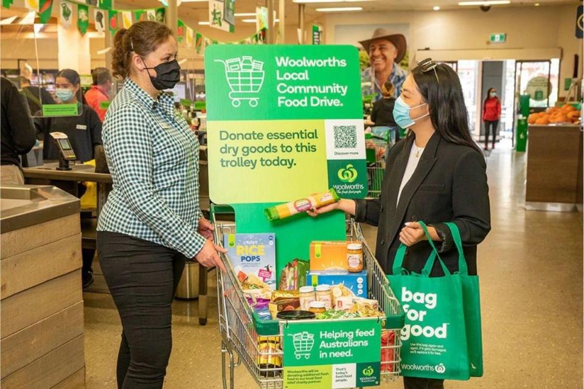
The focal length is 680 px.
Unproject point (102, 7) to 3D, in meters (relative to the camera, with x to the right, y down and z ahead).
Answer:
(-1.79, -1.77, 6.39)

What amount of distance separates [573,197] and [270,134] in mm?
7693

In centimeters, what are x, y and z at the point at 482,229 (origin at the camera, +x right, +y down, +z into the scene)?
(67, 12, 238)

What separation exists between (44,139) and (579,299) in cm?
492

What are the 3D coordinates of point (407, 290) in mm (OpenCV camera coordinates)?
(385, 322, 2260)

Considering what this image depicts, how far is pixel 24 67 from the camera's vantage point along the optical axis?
257 inches

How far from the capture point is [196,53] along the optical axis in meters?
9.40

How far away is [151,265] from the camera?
2.51 meters

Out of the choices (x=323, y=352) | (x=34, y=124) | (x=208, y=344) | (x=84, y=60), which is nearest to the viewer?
(x=323, y=352)

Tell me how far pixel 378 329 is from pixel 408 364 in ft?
1.04

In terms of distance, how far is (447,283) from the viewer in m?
2.25

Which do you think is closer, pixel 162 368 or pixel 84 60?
pixel 162 368

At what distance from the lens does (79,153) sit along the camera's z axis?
20.6 ft

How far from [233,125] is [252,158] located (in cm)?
15

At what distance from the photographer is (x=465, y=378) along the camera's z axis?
87.0 inches

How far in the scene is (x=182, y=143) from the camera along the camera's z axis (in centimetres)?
252

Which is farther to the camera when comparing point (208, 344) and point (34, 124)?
point (34, 124)

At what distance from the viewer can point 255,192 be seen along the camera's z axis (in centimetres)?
259

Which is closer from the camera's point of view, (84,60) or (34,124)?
(34,124)

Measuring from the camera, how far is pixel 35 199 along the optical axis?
10.6 ft

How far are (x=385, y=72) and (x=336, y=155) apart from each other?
21.4 ft

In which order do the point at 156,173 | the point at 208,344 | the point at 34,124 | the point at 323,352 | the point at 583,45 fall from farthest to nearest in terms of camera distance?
1. the point at 583,45
2. the point at 34,124
3. the point at 208,344
4. the point at 156,173
5. the point at 323,352

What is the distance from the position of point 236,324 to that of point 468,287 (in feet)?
2.64
